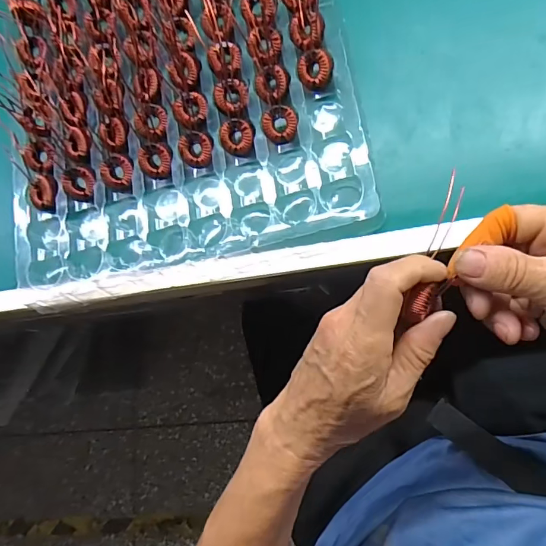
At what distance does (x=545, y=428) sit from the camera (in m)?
0.33

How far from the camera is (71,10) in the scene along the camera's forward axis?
1.387 ft

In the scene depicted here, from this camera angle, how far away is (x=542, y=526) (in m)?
0.25

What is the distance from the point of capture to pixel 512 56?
301mm

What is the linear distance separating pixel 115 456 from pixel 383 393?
1.09 metres

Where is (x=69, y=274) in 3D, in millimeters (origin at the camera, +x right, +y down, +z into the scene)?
(-154, 3, 364)

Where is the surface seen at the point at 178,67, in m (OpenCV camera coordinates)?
(-0.071, -0.161, 0.372)

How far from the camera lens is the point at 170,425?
111.5 cm

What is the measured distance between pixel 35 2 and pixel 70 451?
103.9cm

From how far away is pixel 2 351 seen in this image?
81.9cm

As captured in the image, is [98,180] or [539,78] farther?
[98,180]

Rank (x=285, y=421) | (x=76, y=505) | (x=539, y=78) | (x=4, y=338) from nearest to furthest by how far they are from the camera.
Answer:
(x=285, y=421), (x=539, y=78), (x=4, y=338), (x=76, y=505)

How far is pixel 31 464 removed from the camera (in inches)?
46.64

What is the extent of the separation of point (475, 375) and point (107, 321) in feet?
2.86

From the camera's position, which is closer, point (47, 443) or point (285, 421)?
point (285, 421)

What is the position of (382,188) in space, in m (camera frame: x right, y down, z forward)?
(0.081, -0.061, 0.312)

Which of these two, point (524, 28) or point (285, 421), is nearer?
point (285, 421)

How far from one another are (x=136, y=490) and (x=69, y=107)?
0.98 meters

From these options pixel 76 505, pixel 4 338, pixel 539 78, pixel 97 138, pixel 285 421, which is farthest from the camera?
pixel 76 505

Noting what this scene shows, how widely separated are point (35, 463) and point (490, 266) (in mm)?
1292

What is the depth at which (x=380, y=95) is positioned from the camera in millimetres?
328

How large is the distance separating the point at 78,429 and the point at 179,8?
1.06 m

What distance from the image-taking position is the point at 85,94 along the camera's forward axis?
397 millimetres
